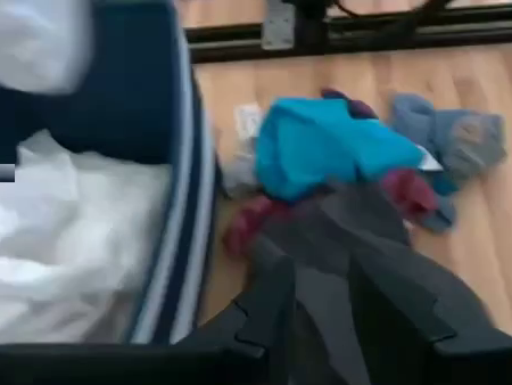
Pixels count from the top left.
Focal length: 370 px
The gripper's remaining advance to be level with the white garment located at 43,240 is 18.5 cm.
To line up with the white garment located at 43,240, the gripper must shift left.
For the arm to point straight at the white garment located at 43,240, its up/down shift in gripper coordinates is 7.7 cm down.
